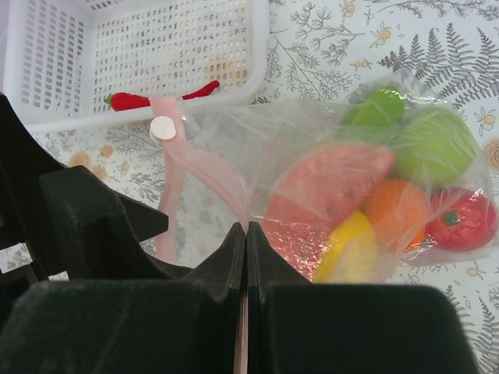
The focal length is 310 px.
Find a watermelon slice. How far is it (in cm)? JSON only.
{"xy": [331, 181], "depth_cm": 27.7}
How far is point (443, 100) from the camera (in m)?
0.346
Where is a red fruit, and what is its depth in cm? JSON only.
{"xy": [465, 227], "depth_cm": 27.0}
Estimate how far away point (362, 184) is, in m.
0.278
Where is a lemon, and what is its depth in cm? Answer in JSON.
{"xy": [348, 259], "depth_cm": 26.1}
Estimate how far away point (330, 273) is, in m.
0.259
